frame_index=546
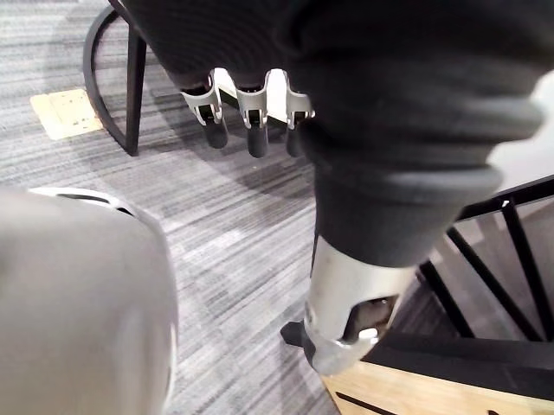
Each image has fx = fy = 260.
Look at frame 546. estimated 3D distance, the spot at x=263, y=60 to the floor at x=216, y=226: 61 cm.
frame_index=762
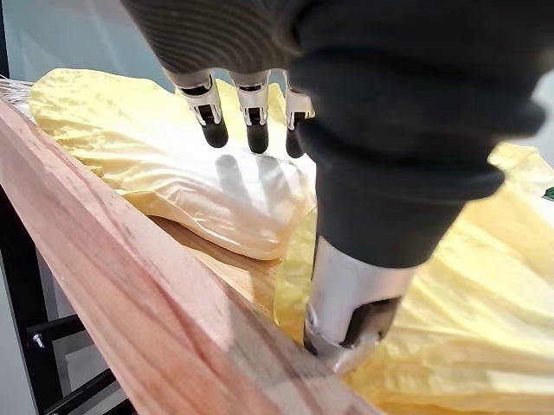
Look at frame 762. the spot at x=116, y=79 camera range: 25 cm.
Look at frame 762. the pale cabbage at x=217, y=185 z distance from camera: 19 cm.
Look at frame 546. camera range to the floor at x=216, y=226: 66 cm.
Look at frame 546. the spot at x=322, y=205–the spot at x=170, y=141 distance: 70 cm.
